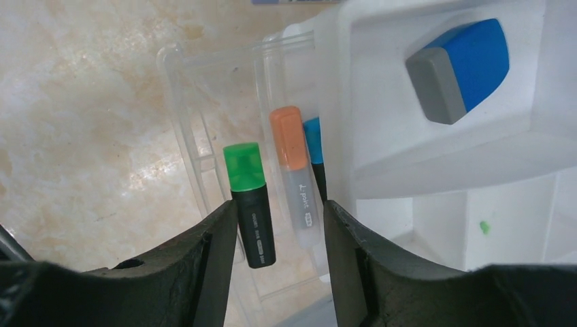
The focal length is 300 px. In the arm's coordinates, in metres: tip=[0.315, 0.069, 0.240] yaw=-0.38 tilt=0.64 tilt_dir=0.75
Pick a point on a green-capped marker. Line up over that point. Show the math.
Green-capped marker: at (243, 160)
Where the gripper would land: (253, 167)
Gap right in the image: about -0.008 m
Gap up in the image: about 0.006 m
Image right, in the arm's axes = (cos(yaw), sin(yaw)) = (cos(-0.38), sin(-0.38)) = (0.929, -0.371)
Image up, in the arm's axes = (-sin(yaw), cos(yaw)) = (0.371, 0.929)
Move = gap right * image right + gap up * image up = -0.008 * (0.929, -0.371) + 0.006 * (0.371, 0.929) = (-0.005, 0.009) m
Goal = tip + move = (0.315, 0.069) + (-0.005, 0.009) = (0.310, 0.078) m
Distance to move = sqrt((-0.005)^2 + 0.009^2) = 0.010 m
Lined up to begin with (within 0.02 m)? 0.010 < 0.02, so yes
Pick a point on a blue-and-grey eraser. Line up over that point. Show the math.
Blue-and-grey eraser: at (457, 68)
Where the gripper would land: (253, 167)
Gap right in the image: about 0.097 m
Gap up in the image: about 0.068 m
Image right, in the arm's axes = (cos(yaw), sin(yaw)) = (cos(-0.38), sin(-0.38)) = (0.929, -0.371)
Image up, in the arm's axes = (-sin(yaw), cos(yaw)) = (0.371, 0.929)
Move = gap right * image right + gap up * image up = 0.097 * (0.929, -0.371) + 0.068 * (0.371, 0.929) = (0.115, 0.027) m
Goal = tip + move = (0.315, 0.069) + (0.115, 0.027) = (0.430, 0.096) m
Distance to move = sqrt(0.115^2 + 0.027^2) = 0.118 m
Lined up to begin with (within 0.02 m)? 0.118 >= 0.02, so no
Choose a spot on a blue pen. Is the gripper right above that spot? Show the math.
Blue pen: at (311, 126)
Where the gripper would land: (253, 167)
Gap right in the image: about 0.044 m
Gap up in the image: about 0.026 m
Image right, in the arm's axes = (cos(yaw), sin(yaw)) = (cos(-0.38), sin(-0.38)) = (0.929, -0.371)
Image up, in the arm's axes = (-sin(yaw), cos(yaw)) = (0.371, 0.929)
Move = gap right * image right + gap up * image up = 0.044 * (0.929, -0.371) + 0.026 * (0.371, 0.929) = (0.051, 0.008) m
Goal = tip + move = (0.315, 0.069) + (0.051, 0.008) = (0.366, 0.077) m
Distance to move = sqrt(0.051^2 + 0.008^2) = 0.052 m
Lined up (within 0.02 m)? 0.052 >= 0.02, so no
